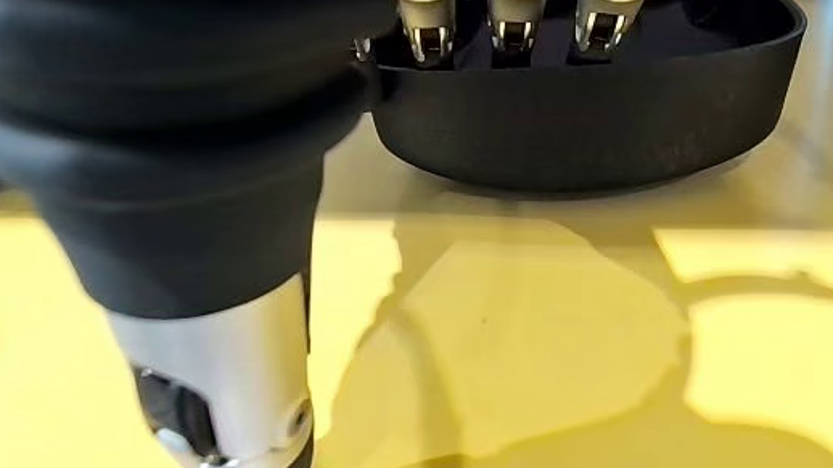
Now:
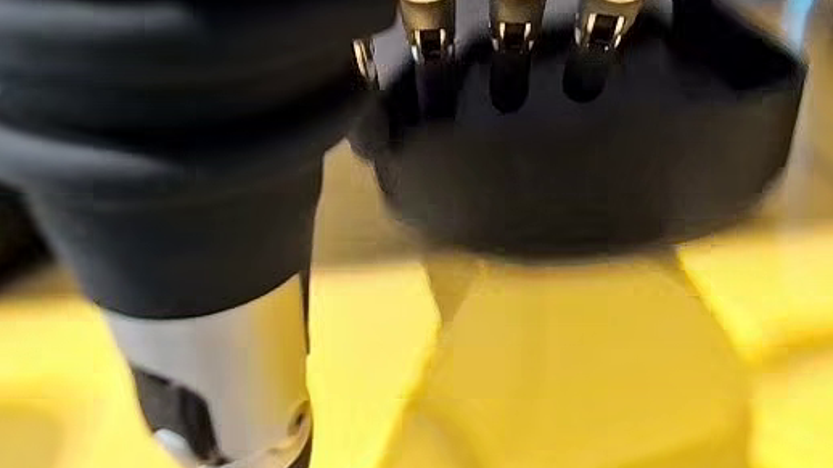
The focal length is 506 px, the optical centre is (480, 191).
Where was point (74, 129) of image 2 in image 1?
on the gripper
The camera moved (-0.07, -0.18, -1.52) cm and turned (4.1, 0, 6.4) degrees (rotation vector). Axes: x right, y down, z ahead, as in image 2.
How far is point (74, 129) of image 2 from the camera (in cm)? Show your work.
Same point in image 1: it moves with the camera, so can't triangulate
Depth ≈ 4.7 cm
